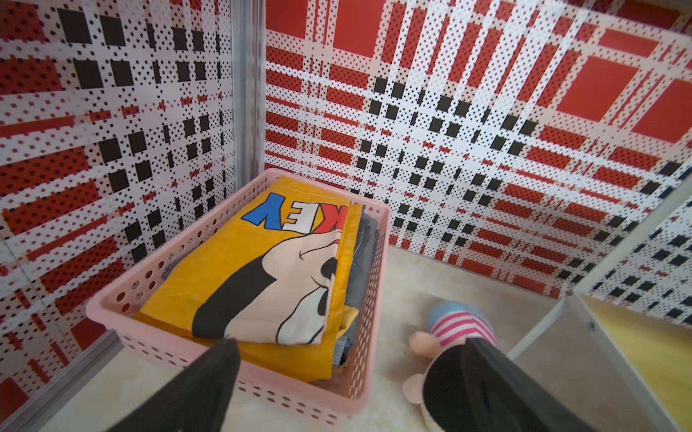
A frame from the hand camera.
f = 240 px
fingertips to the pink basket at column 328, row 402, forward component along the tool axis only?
about 4.6cm
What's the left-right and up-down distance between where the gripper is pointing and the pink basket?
left by 1.7cm; down by 12.4cm
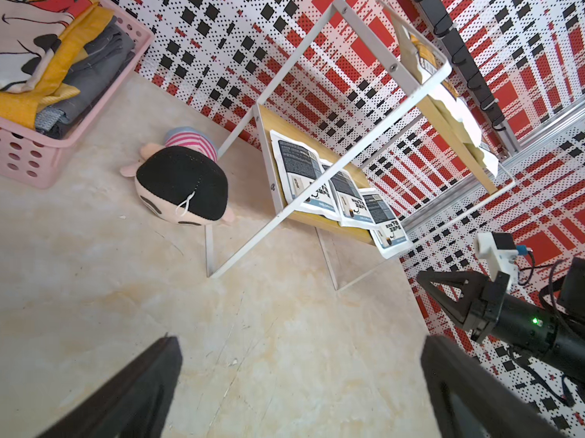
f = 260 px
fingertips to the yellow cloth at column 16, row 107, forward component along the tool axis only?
about 18.9cm
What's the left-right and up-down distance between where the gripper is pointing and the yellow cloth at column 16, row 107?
left by 25.9cm; up by 5.1cm
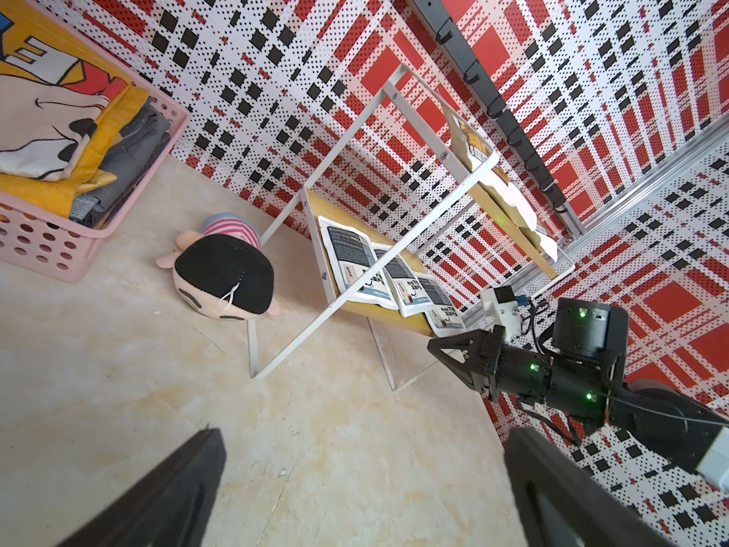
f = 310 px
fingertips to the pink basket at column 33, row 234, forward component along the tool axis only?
about 18.7cm
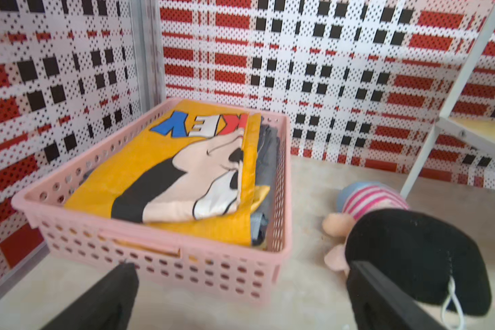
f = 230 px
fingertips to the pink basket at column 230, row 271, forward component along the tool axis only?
about 7.1cm
